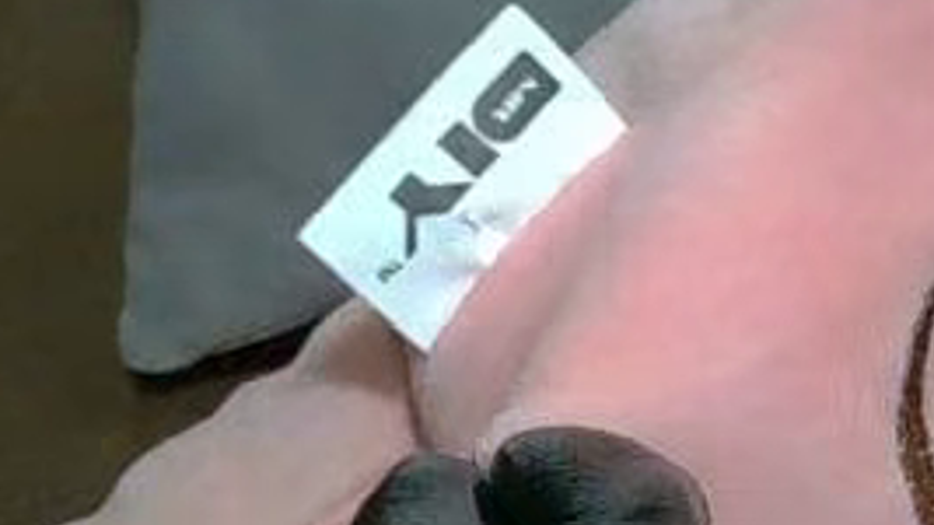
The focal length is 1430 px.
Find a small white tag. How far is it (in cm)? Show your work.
Pixel: (494, 138)
Edges: (361, 292), (569, 60)
Size in the image = √((569 - 361)² + (292 - 60)²) = 312 px
Physical size ≈ 3.3 cm
Distance from the camera = focal length · physical size / size in the image = 1430 · 3.3 / 312 = 15.1 cm
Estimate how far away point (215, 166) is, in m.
0.347
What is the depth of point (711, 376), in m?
0.131
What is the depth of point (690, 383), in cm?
13.1
